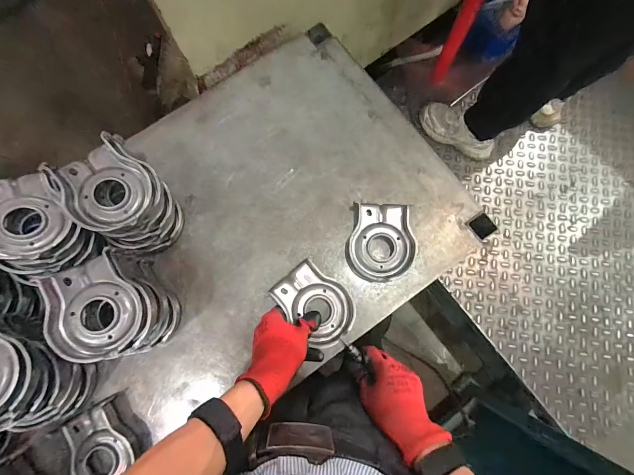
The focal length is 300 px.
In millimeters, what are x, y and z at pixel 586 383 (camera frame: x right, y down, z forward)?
(763, 414, 858)

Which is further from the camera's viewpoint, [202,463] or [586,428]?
[586,428]

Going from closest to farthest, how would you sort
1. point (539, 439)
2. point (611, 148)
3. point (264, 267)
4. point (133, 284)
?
point (133, 284), point (264, 267), point (539, 439), point (611, 148)

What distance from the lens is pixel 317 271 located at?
0.469m

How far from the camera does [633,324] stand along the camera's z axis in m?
0.879

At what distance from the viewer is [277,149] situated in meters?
0.533

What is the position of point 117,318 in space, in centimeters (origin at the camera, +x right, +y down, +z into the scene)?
(-24.9, 10.1, 37.8)

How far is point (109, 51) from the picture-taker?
128.7 cm

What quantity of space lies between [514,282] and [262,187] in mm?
828

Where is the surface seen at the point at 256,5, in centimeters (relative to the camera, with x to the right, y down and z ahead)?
(-10.9, -41.5, 54.3)

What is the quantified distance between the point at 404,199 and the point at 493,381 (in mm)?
905

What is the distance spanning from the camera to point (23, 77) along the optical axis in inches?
47.96

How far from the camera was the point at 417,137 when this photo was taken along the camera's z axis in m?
0.530

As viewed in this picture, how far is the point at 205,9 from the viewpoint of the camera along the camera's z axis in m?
0.492

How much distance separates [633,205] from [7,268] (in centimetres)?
150.0

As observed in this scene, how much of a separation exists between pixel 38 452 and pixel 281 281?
1.373 feet

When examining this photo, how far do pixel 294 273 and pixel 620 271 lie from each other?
1051mm

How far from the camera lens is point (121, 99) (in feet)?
4.589

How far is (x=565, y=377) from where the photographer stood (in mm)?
862

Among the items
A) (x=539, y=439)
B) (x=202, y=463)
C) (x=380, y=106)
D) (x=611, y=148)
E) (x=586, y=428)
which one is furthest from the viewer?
(x=611, y=148)

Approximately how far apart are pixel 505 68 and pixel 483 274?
0.561 metres

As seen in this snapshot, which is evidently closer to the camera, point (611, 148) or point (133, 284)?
point (133, 284)
